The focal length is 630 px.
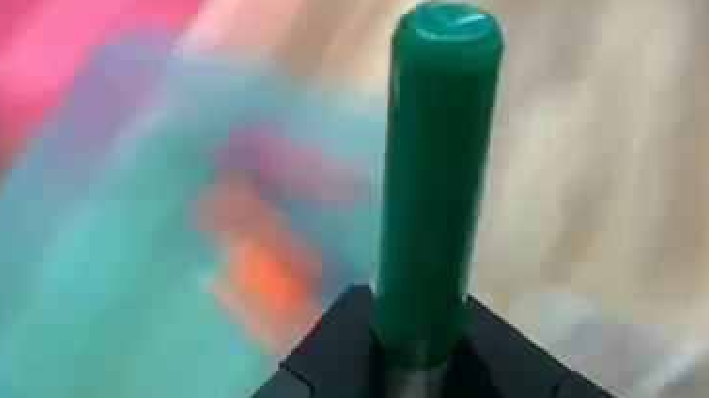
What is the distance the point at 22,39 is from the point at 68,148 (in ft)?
0.302

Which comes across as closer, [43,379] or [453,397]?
[453,397]

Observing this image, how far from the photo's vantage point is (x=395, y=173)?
0.071 metres

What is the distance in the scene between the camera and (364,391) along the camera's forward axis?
0.226 ft

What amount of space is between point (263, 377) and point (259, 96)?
17.6 centimetres

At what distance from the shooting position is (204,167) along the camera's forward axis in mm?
373

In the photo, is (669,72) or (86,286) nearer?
(86,286)

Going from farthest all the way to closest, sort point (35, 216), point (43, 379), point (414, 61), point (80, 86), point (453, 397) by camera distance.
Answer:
point (80, 86), point (35, 216), point (43, 379), point (453, 397), point (414, 61)

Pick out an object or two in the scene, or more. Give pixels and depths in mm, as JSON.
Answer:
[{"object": "green marker", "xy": [436, 177], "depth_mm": 69}]

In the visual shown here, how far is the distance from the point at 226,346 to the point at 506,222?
0.563ft

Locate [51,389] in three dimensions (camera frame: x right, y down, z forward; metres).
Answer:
(-0.151, 0.095, 0.311)

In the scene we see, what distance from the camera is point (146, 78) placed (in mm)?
400

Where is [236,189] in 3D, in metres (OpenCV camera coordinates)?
(-0.069, -0.006, 0.367)

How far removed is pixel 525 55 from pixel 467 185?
1.251 ft

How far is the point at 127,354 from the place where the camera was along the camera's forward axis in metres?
0.320

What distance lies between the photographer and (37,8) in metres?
0.419

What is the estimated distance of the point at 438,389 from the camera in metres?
0.088

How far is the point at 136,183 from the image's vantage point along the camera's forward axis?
1.201 feet
